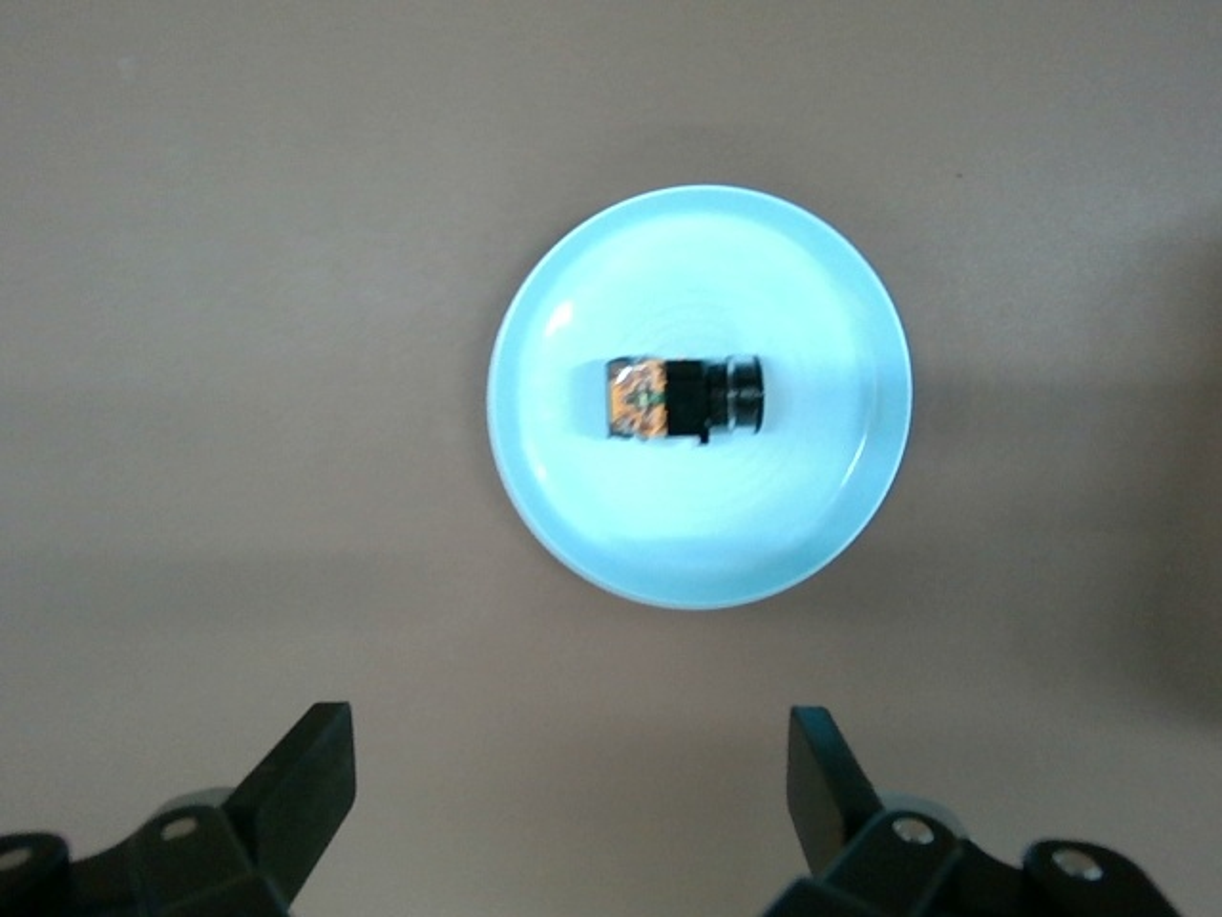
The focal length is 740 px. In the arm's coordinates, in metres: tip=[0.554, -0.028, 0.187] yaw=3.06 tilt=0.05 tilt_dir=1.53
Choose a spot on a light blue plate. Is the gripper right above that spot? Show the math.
Light blue plate: at (573, 526)
Going straight down, the gripper lands at: (594, 548)
Error right in the image ≈ -0.010 m
Error up in the image ≈ 0.011 m
Image right, in the arm's axes = (cos(yaw), sin(yaw)) = (cos(3.06), sin(3.06)) = (-0.997, 0.082)
Image up, in the arm's axes = (-sin(yaw), cos(yaw)) = (-0.082, -0.997)
Move = error right · image right + error up · image up = -0.010 · (-0.997, 0.082) + 0.011 · (-0.082, -0.997) = (0.009, -0.012) m
New position = tip + move = (0.554, -0.028) + (0.009, -0.012) = (0.563, -0.040) m
Distance to move = √(0.009² + (-0.012)²) = 0.015 m
Lined up (within 0.02 m)? 0.015 < 0.02, so yes
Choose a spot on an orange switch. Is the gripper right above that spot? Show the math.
Orange switch: at (684, 398)
Going straight down, the gripper lands at: (594, 548)
Error right in the image ≈ 0.039 m
Error up in the image ≈ 0.070 m
Image right, in the arm's axes = (cos(yaw), sin(yaw)) = (cos(3.06), sin(3.06)) = (-0.997, 0.082)
Image up, in the arm's axes = (-sin(yaw), cos(yaw)) = (-0.082, -0.997)
Move = error right · image right + error up · image up = 0.039 · (-0.997, 0.082) + 0.070 · (-0.082, -0.997) = (-0.045, -0.067) m
New position = tip + move = (0.554, -0.028) + (-0.045, -0.067) = (0.509, -0.095) m
Distance to move = √((-0.045)² + (-0.067)²) = 0.081 m
Lined up (within 0.02 m)? 0.081 ≥ 0.02, so no
